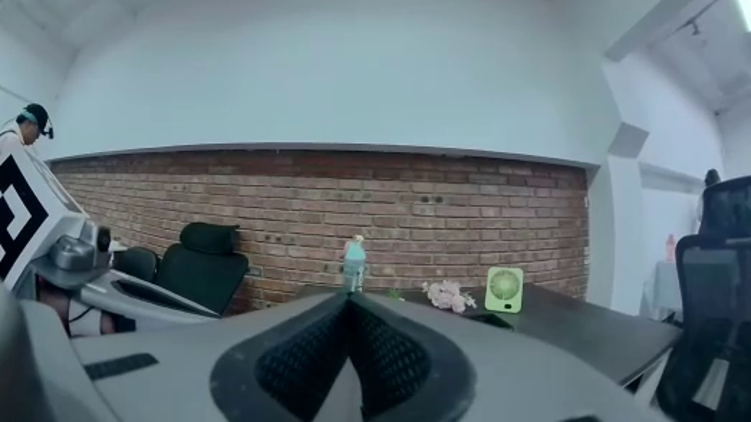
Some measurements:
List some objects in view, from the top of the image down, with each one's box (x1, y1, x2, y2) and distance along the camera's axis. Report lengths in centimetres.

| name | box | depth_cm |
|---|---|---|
| black mesh office chair | [155, 222, 248, 316] | 86.0 |
| clear plastic bottle | [343, 235, 366, 293] | 73.8 |
| green square fan | [485, 267, 524, 313] | 68.2 |
| pink flower bouquet | [422, 280, 477, 314] | 72.9 |

